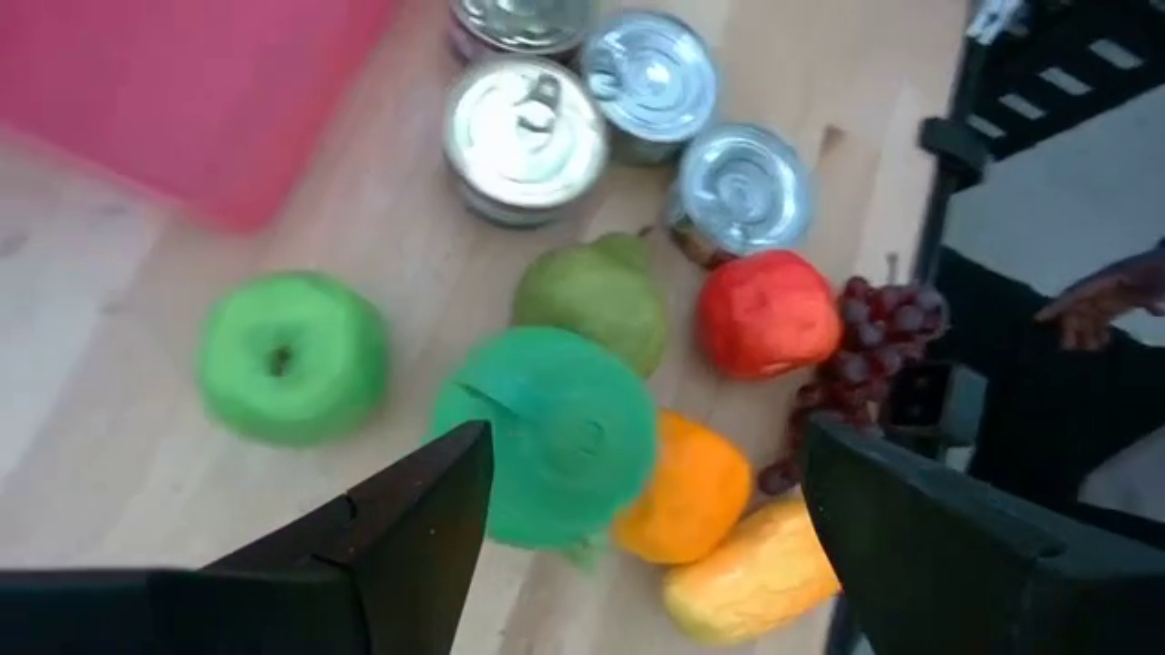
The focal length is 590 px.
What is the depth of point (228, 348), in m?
0.23
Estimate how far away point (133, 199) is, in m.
0.29
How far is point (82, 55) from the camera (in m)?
0.29
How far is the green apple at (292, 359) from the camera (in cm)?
24.2
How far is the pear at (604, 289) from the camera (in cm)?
28.5
